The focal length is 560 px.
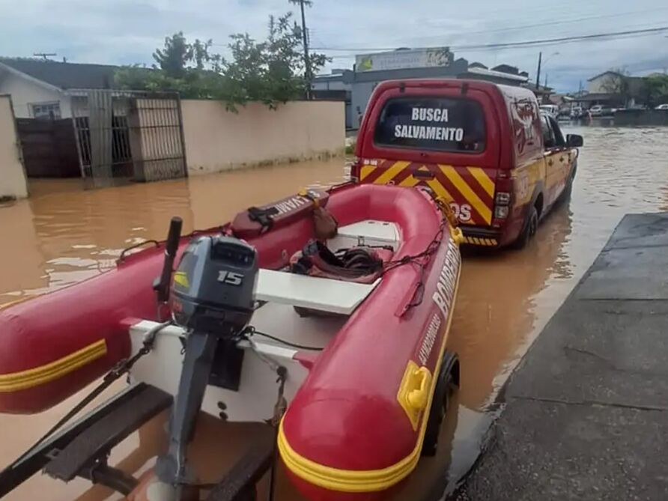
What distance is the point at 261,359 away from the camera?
2268mm

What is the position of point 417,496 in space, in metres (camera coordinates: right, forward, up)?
(0.37, 2.46, -1.08)

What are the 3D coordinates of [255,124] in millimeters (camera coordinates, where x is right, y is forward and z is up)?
(-2242, 16062, 3604)

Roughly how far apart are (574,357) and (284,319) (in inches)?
71.6

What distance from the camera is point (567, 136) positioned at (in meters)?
8.02

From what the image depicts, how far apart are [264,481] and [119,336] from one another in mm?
946

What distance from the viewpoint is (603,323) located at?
13.0ft

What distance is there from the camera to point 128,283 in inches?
110

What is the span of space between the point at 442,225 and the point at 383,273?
121 centimetres

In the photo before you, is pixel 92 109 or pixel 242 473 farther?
pixel 92 109

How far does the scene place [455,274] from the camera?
3.55 m

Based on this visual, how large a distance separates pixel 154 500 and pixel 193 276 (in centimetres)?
78

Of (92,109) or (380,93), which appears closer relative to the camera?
(380,93)

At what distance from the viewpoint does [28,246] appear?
696cm

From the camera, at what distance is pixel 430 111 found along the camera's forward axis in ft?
18.6

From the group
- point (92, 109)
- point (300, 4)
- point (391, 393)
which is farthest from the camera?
point (300, 4)

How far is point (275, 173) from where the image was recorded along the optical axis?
14.9m

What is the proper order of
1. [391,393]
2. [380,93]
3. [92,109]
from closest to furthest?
[391,393], [380,93], [92,109]

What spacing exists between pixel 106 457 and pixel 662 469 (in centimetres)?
229

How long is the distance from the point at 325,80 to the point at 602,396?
42151mm

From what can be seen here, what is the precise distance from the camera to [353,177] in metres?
6.20

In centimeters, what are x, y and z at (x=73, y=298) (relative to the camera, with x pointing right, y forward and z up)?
(-119, 256, -22)
